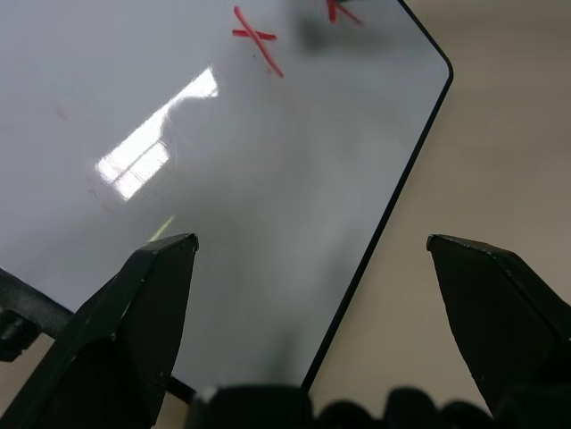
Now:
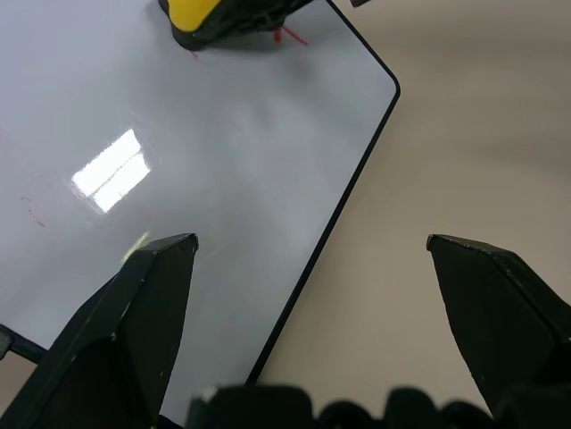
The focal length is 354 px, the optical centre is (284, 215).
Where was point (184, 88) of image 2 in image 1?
[235, 71]
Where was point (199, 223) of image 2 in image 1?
[254, 215]
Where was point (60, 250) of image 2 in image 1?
[116, 243]
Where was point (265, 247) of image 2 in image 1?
[320, 240]
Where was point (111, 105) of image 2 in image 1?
[163, 90]
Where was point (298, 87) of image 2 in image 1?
[349, 71]
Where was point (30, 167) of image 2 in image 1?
[85, 155]
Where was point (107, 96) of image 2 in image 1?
[159, 79]
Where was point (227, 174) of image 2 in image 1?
[281, 163]
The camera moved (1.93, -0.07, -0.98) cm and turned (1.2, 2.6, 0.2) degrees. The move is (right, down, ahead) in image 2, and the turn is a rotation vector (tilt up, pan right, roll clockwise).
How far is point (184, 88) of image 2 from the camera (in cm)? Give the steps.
Same point in image 1: (235, 71)
Lens distortion: small
Without the rotation = (235, 71) rotated by (-1.2, -2.6, -0.2) degrees = (218, 79)
Shift in x = 218 - 184 = 34 px
Pixels from centre = 218 - 284 = -66 px
Depth = (focal length · move right - pixels from centre · move ahead) / shift = (354 · 1.93 - (-66) · (-0.98)) / 34 = (683.22 - 64.68) / 34 = 618.54 / 34 = 18.2 cm
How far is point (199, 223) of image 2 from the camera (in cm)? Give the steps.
Same point in image 1: (254, 215)
Lens distortion: small
Without the rotation = (254, 215) rotated by (-1.2, -2.6, -0.2) degrees = (238, 223)
Shift in x = 238 - 199 = 39 px
Pixels from centre = 238 - 284 = -46 px
Depth = (focal length · move right - pixels from centre · move ahead) / shift = (354 · 1.93 - (-46) · (-0.98)) / 39 = (683.22 - 45.08) / 39 = 638.14 / 39 = 16.4 cm
